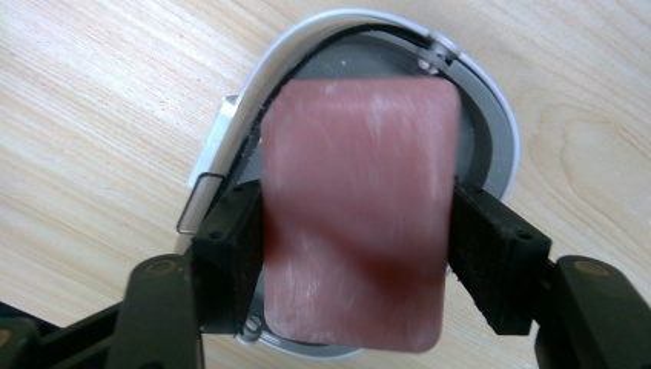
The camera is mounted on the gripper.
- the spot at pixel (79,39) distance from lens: 14.0cm
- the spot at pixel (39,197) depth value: 17.1cm
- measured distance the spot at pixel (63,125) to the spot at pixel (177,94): 5.9cm
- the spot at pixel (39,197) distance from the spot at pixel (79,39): 8.7cm
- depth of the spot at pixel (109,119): 15.3cm
